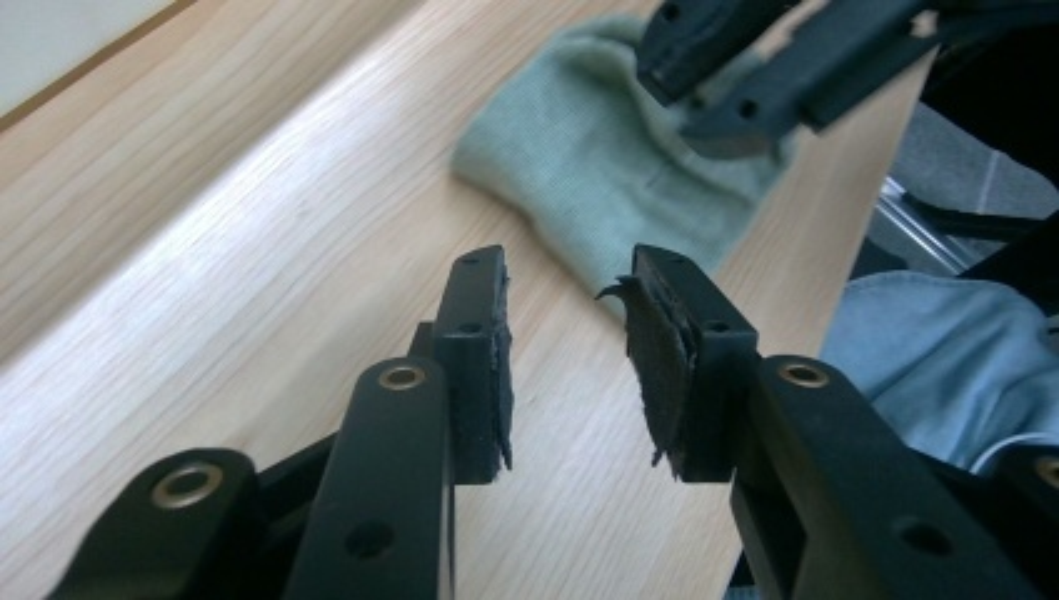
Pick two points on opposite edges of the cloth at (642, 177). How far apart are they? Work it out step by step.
Physical span ≈ 8.8 cm
Edge pixels: (518, 74), (729, 250)
Apparent span = √((729 - 518)² + (250 - 74)²) = 275 px
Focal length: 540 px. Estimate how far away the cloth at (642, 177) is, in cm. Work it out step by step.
Distance = focal length × physical span / apparent span = 540 × 8.8 / 275 = 17.3 cm
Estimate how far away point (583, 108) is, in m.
0.168
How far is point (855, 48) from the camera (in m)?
0.085
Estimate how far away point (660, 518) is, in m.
0.149
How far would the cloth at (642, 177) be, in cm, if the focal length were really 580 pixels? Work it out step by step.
Distance = focal length × physical span / apparent span = 580 × 8.8 / 275 = 18.6 cm
